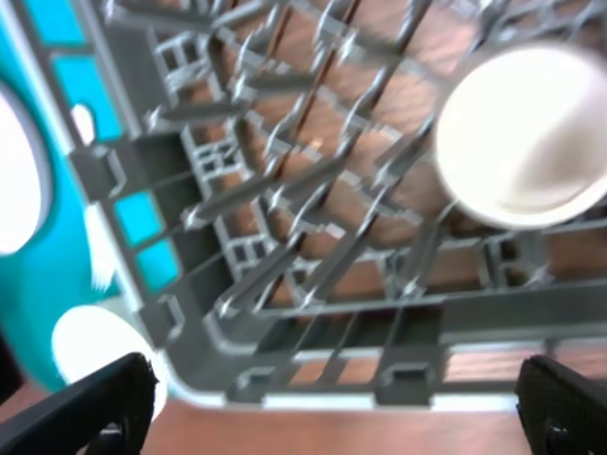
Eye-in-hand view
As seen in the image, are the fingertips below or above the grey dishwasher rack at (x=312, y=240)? Below
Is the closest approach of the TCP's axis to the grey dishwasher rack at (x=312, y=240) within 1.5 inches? No
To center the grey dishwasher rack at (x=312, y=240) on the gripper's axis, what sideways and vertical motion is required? 0.7 inches left / 2.3 inches down
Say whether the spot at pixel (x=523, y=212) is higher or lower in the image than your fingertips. Higher
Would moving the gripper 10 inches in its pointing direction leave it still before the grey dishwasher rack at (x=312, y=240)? No
